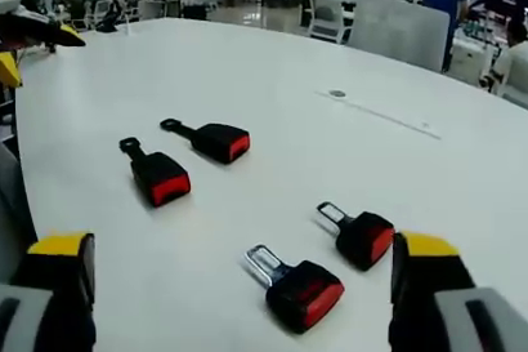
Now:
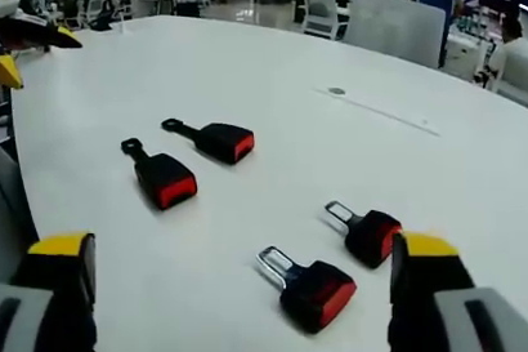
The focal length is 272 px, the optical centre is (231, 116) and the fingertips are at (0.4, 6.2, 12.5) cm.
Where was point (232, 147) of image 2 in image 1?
[227, 147]
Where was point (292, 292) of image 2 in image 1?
[278, 291]
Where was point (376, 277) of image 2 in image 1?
[366, 279]
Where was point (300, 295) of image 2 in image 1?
[285, 295]
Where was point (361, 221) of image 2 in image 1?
[352, 222]
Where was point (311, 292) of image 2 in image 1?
[295, 291]
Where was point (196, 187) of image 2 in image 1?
[189, 185]
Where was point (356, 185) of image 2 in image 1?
[351, 186]
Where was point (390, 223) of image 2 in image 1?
[383, 225]
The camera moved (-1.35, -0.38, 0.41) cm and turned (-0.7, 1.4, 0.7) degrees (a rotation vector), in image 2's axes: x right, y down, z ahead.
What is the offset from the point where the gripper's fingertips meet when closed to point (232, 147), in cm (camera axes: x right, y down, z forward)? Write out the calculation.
In image 1: (227, 147)
Lens distortion: small
Corrected for the turn = (227, 147) rotated by (0.7, -1.4, -0.7) degrees = (221, 144)
Disparity in x = 221 - 232 = -11 px
Pixels from centre = 221 - 231 = -10 px
Depth = (focal length * move right - pixels from centre * move ahead) / disparity = (272 * (-1.35) - (-10) * 0.41) / (-11) = (-367.2 - (-4.1)) / (-11) = -363.1 / (-11) = 33.0 cm
Right of the camera = (x - centre x) * depth / focal length = (232 - 231) * 33.0 / 272 = 0.1 cm
Down from the camera = (y - centre y) * depth / focal length = (147 - 116) * 33.0 / 272 = 3.8 cm
From the fingertips = (right, down, depth) - fingertips = (0.1, 3.8, 33.0) - (0.4, 6.2, 12.5) = (-0.3, -2.4, 20.5) cm
If I closed now, would that point be between the fingertips? no
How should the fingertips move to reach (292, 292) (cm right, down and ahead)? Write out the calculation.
In image 1: (278, 291)
Lens distortion: too large to triangulate
Depth by eye: about 16.6 cm
Right of the camera: about 4.5 cm
Down from the camera: about 12.9 cm
From the fingertips = (right, down, depth) - fingertips = (4.5, 12.9, 16.6) - (0.4, 6.2, 12.5) = (4.1, 6.7, 4.1) cm
If I closed now, would that point be between the fingertips? no
